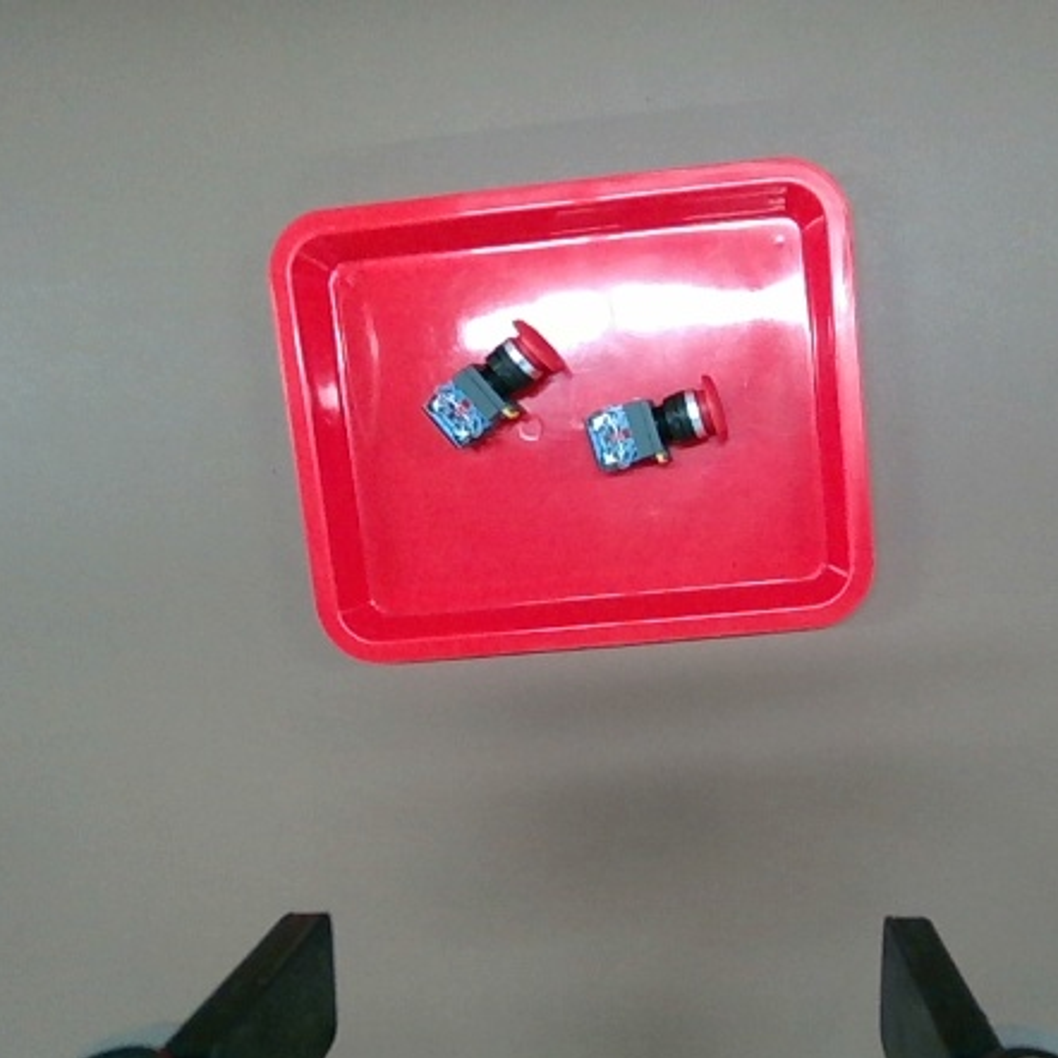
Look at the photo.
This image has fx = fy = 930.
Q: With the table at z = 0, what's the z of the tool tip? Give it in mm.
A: 414 millimetres
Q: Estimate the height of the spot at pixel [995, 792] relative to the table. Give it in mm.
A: 0 millimetres
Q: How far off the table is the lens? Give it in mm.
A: 566 millimetres
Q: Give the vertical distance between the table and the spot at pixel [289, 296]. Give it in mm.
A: 29 millimetres
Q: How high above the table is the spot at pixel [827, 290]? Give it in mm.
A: 19 millimetres
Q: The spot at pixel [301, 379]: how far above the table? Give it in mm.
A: 27 millimetres
